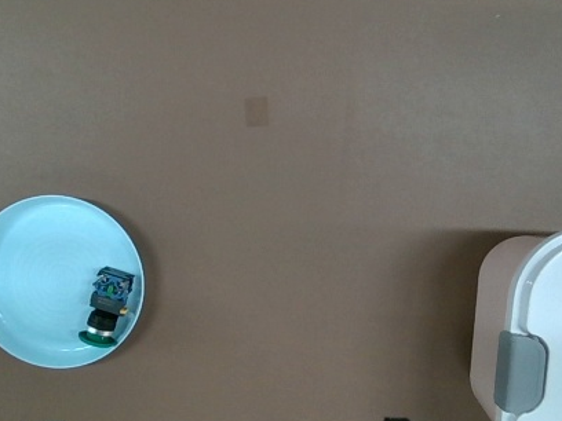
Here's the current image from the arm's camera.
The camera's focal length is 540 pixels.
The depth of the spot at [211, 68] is 555mm.
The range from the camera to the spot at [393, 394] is 588mm.
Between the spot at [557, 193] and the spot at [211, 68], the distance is 389mm.
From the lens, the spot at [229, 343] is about 578mm away.
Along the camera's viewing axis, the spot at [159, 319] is 573mm out.
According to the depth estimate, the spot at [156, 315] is 573mm from the camera.
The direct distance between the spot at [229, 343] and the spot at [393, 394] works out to 190mm.
